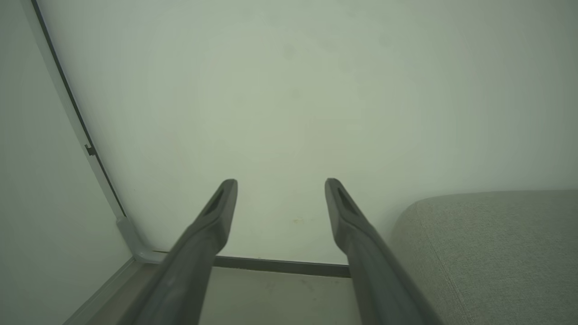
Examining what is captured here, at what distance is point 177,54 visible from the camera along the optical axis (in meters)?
0.524

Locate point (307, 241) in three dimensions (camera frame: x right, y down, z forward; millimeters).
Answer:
(56, 191, 680)

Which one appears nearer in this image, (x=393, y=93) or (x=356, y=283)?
(x=356, y=283)

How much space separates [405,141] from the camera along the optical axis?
1.588 ft

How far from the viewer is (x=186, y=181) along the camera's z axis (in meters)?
0.690

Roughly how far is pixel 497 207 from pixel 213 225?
0.478 meters

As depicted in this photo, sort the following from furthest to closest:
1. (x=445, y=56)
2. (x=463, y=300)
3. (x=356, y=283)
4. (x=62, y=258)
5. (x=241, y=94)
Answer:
(x=62, y=258) > (x=241, y=94) > (x=445, y=56) > (x=463, y=300) > (x=356, y=283)

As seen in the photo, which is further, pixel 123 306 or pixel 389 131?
pixel 123 306

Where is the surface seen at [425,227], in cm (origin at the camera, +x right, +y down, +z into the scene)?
(24.3, 8.6, 39.1)

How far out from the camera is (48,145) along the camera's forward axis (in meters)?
0.585

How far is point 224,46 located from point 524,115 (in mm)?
626

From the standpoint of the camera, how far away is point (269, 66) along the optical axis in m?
0.487

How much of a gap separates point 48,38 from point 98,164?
37.4cm

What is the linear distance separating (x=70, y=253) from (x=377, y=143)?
91.0 cm

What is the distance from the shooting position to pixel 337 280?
2.273ft

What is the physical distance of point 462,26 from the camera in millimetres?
374

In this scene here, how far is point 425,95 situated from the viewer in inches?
17.18

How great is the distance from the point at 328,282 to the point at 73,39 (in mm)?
1004

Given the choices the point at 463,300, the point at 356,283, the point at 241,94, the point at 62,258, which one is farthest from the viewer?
the point at 62,258

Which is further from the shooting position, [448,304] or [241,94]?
[241,94]

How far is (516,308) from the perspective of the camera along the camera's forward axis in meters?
0.224

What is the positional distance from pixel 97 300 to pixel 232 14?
3.050 feet

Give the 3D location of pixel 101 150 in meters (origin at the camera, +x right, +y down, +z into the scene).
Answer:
(-0.619, -0.093, 0.715)
